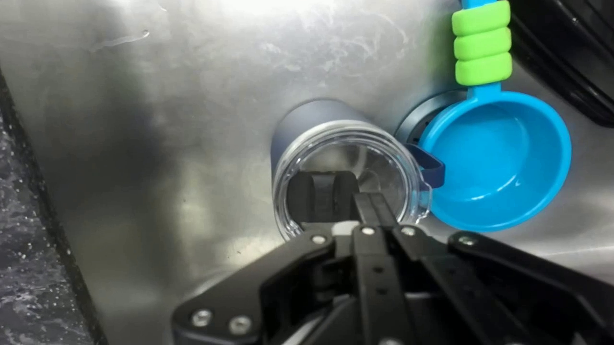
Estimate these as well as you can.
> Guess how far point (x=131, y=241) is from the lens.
33.4 centimeters
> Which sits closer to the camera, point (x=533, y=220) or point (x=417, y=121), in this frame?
point (x=417, y=121)
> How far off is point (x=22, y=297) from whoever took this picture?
17.8 centimeters
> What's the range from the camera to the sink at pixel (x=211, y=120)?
29.8 centimeters
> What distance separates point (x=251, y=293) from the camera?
9.3 centimeters
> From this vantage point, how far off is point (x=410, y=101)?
30.1 centimeters
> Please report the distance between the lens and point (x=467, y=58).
26.3 centimeters
